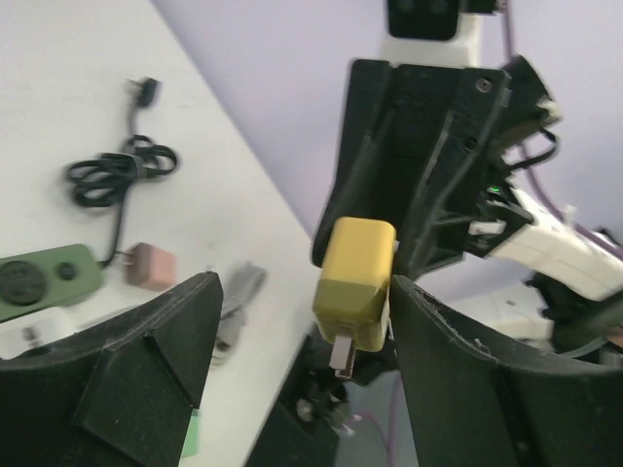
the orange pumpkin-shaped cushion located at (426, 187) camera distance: orange pumpkin-shaped cushion not found
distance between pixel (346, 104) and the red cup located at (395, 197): red cup not found
